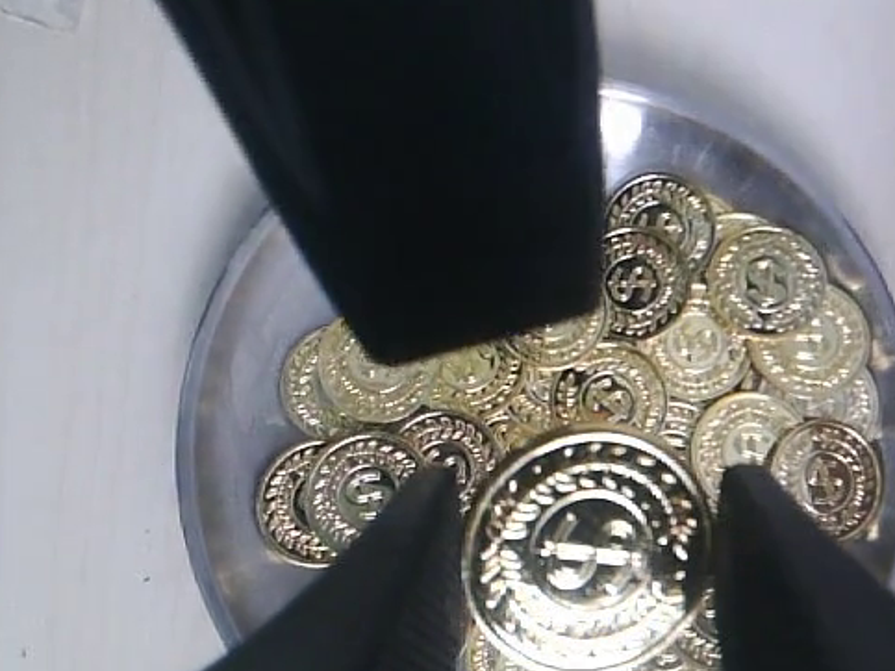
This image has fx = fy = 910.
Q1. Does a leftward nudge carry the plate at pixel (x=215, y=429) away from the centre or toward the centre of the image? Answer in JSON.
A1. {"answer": "away from the centre"}

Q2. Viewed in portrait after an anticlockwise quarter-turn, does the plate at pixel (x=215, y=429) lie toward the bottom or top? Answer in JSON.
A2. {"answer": "bottom"}

